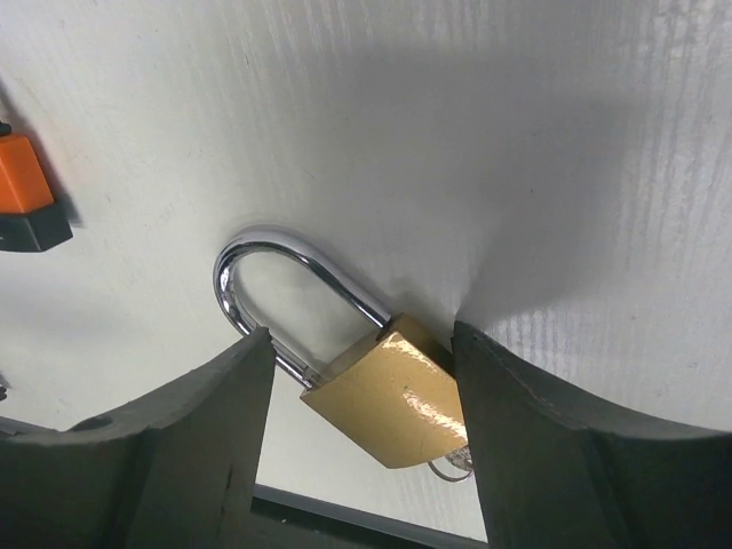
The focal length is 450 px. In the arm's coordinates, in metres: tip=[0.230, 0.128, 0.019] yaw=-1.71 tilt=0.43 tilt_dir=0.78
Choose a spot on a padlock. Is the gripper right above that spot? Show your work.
Padlock: pixel (387, 391)
Spot straight below the gripper: (370, 319)
Offset right in the picture ~ 0.012 m
Offset up in the picture ~ -0.018 m
Picture right, in the arm's axes = (cos(yaw), sin(yaw)) = (cos(-1.71), sin(-1.71)) = (-0.139, -0.990)
Picture up, in the arm's axes = (-sin(yaw), cos(yaw)) = (0.990, -0.139)
Move = offset right * picture right + offset up * picture up = 0.012 * (-0.139, -0.990) + (-0.018) * (0.990, -0.139) = (-0.019, -0.009) m
New position = tip + move = (0.230, 0.128) + (-0.019, -0.009) = (0.211, 0.119) m
Distance to move = sqrt((-0.019)**2 + (-0.009)**2) = 0.021 m
Lined up (within 0.02 m)? 0.021 >= 0.02, so no
